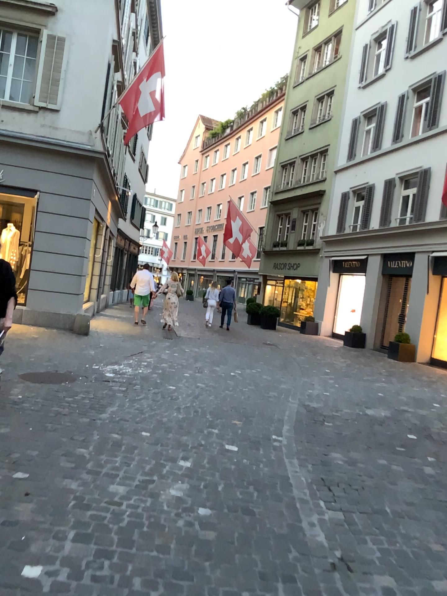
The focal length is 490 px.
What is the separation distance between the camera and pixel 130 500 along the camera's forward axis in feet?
9.61

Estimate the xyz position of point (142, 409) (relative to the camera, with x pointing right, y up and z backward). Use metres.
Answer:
(-0.81, -1.19, -4.98)

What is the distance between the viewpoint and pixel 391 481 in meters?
3.97

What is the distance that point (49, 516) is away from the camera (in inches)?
102

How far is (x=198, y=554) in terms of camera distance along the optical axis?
2.48m

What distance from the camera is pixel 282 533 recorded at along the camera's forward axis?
2861mm

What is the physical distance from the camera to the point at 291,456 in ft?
14.1

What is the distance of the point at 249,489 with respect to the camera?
3.42 meters

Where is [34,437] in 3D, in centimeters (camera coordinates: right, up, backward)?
(-142, -111, -374)

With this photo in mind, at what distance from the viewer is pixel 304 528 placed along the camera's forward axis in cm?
296

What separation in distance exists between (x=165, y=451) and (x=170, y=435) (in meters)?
0.44

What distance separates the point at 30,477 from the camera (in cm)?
303

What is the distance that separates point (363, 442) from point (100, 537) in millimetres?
3259

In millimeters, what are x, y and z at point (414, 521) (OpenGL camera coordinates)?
(1268, -1521, -3266)
